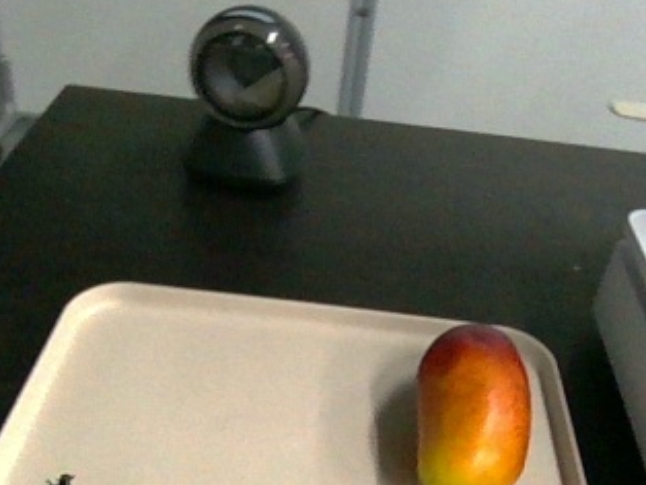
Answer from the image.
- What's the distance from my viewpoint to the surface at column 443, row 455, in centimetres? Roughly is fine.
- 39 centimetres.
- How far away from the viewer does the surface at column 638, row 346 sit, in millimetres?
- 457 millimetres.
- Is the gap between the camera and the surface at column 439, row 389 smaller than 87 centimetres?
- Yes.
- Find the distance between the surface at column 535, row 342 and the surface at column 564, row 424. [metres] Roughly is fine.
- 0.07 metres.
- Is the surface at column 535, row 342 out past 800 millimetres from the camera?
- No.
